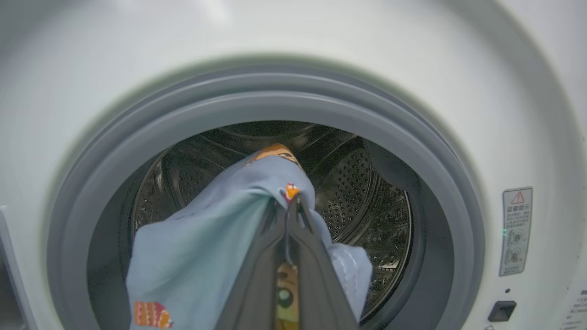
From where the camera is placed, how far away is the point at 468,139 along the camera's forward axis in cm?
14.2

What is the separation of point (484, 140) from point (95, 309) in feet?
0.955

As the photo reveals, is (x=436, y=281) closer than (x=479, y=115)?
No

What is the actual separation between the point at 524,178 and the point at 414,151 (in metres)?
0.093

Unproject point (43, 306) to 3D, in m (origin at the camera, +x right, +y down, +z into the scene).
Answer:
(-0.178, 0.105, 0.150)

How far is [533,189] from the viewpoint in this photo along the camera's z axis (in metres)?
0.155

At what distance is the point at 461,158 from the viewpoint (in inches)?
5.76

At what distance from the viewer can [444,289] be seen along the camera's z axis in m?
0.192

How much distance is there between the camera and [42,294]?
0.147 meters

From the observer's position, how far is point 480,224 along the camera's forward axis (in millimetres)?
158

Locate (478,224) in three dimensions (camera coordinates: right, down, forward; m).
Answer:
(0.134, 0.046, 0.158)

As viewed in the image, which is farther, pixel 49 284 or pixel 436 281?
pixel 436 281

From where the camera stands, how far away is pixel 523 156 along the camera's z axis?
0.148 m

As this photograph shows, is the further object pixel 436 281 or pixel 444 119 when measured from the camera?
pixel 436 281

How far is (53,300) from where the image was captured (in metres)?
0.146

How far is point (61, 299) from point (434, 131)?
0.882 feet

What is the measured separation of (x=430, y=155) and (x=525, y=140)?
2.81 inches
